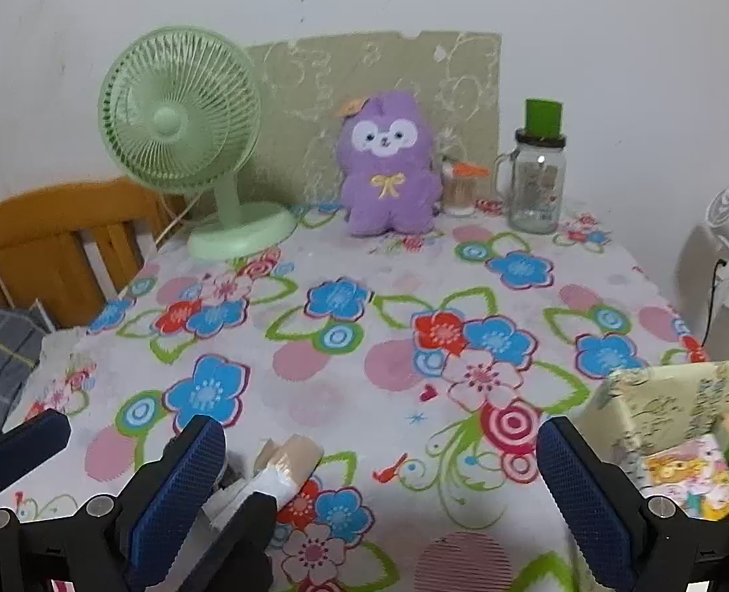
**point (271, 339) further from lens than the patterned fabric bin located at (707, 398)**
Yes.

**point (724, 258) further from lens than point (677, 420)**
Yes.

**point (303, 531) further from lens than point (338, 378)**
No.

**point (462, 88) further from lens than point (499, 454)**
Yes.

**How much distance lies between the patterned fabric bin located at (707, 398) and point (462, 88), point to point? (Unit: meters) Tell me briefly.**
~0.548 metres

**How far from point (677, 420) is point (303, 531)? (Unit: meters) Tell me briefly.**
Around 0.250 metres.

